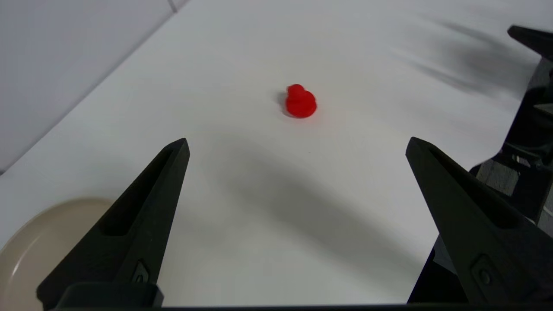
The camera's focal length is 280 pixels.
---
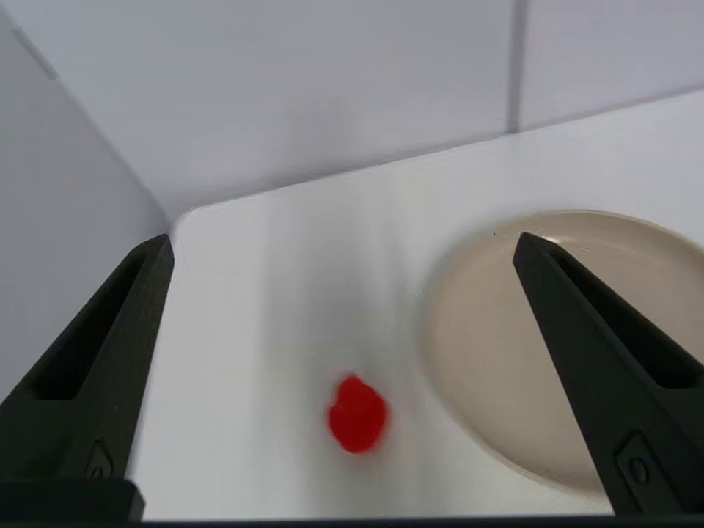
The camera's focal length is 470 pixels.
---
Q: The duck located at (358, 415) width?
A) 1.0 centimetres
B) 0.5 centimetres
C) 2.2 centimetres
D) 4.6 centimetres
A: D) 4.6 centimetres
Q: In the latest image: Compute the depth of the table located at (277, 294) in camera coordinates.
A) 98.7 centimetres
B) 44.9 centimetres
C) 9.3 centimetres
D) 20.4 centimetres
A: B) 44.9 centimetres
